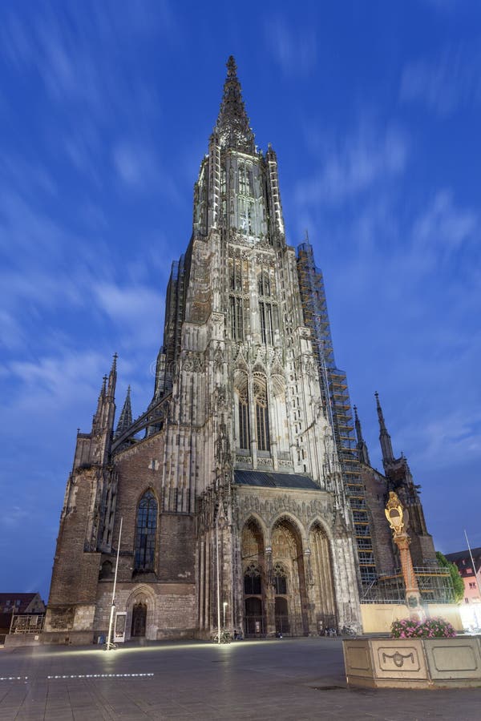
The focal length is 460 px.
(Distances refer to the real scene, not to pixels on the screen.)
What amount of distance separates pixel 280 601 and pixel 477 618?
17.0 m

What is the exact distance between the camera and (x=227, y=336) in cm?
3797

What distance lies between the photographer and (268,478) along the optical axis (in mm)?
32344

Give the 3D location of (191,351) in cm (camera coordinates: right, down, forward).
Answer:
(-401, -76, 3769)

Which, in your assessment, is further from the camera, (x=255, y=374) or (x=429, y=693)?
(x=255, y=374)

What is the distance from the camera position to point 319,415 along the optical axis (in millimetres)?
36031

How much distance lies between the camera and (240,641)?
2467 centimetres

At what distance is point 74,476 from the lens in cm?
3209

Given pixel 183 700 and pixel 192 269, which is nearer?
pixel 183 700

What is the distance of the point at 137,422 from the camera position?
39.0 meters

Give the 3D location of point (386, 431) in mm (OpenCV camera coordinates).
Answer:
(14621, 7129, 45844)

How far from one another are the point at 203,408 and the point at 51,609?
644 inches

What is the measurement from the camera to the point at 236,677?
10.1 meters

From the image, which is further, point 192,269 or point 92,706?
point 192,269

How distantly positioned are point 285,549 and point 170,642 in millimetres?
9607

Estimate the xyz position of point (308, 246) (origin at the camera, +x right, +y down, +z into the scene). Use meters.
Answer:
(8.01, -13.51, 53.97)

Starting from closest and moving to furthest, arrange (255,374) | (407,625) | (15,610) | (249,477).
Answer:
(407,625)
(249,477)
(255,374)
(15,610)

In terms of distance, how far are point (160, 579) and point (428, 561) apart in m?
21.3

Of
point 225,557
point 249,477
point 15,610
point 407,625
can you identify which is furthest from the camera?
point 15,610

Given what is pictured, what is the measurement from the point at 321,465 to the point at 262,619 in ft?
36.2

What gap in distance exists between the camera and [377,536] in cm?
3862

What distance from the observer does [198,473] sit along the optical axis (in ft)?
110

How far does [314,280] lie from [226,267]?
529 inches
